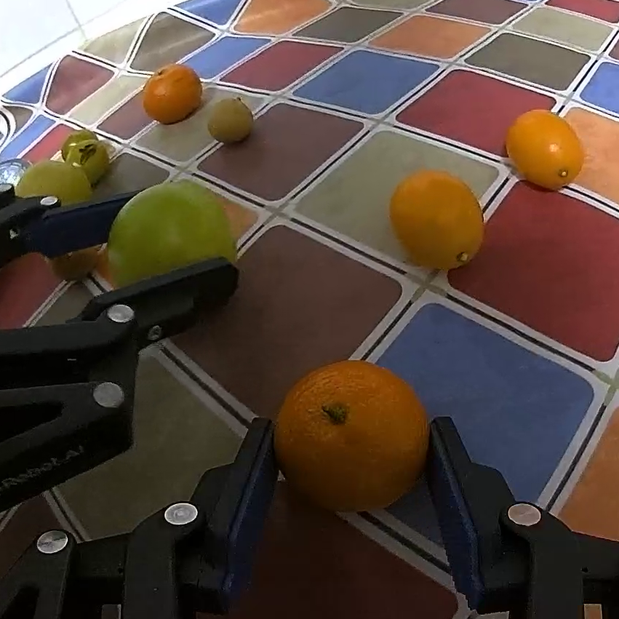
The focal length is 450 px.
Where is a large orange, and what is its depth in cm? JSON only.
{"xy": [350, 426], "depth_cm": 10.1}
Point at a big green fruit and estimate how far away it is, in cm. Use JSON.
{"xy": [172, 226], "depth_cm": 14.0}
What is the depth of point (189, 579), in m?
0.063
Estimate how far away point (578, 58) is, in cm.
23.8
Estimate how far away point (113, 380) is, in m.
0.097
